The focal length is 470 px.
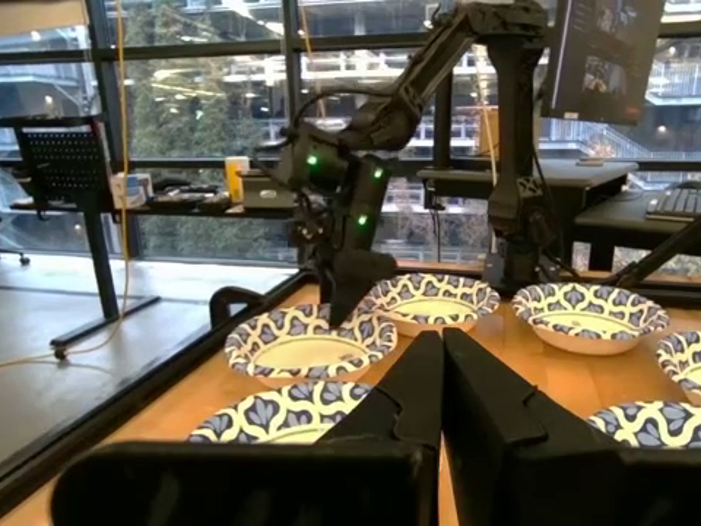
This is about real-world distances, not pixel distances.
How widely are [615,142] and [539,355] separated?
2.715 metres

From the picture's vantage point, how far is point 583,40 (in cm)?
97.6

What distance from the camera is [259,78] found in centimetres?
334.7

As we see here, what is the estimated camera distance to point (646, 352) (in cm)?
52.0

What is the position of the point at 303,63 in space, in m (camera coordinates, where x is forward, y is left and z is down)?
(3.298, 0.317, -1.369)

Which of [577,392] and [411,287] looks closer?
[577,392]

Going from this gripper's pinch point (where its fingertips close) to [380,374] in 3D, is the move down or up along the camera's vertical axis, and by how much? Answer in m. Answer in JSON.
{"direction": "down", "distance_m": 0.101}

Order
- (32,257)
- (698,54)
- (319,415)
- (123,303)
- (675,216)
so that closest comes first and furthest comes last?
(319,415)
(675,216)
(698,54)
(123,303)
(32,257)

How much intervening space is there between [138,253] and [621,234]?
3.506 m

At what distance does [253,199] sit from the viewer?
7.221ft

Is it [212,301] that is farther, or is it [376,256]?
[212,301]

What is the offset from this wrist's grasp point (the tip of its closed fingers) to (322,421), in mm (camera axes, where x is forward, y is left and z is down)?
(295, 44, 114)

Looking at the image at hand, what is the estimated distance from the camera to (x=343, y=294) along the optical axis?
56.7 cm

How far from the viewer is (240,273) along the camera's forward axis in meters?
3.593

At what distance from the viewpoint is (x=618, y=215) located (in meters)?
1.005

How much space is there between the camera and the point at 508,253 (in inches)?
28.58

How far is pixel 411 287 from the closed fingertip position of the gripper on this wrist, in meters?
0.611

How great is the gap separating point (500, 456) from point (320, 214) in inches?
20.43

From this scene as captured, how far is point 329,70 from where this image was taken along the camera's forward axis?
3.305 meters

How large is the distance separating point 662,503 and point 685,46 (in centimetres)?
341.8

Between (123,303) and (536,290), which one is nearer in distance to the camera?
(536,290)

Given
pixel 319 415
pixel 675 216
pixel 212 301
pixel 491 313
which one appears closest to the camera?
pixel 319 415

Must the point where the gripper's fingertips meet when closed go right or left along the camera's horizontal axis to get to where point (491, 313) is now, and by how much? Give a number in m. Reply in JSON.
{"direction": "right", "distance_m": 0.168}

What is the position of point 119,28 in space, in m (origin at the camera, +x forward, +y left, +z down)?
(3.419, 1.583, -1.615)

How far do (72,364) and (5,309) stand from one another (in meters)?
1.164

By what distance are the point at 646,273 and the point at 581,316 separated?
0.536 feet

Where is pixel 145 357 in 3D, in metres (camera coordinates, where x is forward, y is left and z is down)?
(2.527, 1.045, 0.485)
